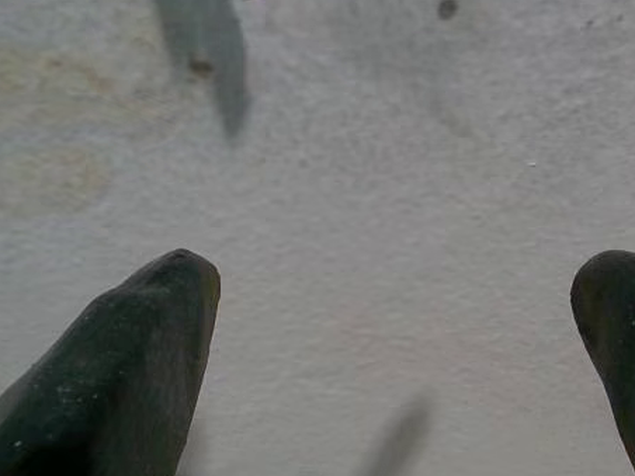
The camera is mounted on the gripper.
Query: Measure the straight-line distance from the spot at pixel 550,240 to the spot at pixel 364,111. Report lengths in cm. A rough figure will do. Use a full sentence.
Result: Taking depth into account, the spot at pixel 550,240 and the spot at pixel 364,111 are 6 cm apart.
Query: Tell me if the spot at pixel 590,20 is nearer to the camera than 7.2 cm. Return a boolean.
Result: False
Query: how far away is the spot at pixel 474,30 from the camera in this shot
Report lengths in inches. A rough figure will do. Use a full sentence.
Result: In camera coordinates, the spot at pixel 474,30 has a depth of 4 in.
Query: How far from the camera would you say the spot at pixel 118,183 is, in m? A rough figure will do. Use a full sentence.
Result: Along the camera's viewing axis, the spot at pixel 118,183 is 0.14 m out.
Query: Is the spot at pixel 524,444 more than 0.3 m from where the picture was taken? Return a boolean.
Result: False
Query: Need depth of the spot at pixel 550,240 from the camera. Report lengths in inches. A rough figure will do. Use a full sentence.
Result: Along the camera's viewing axis, the spot at pixel 550,240 is 6 in out.
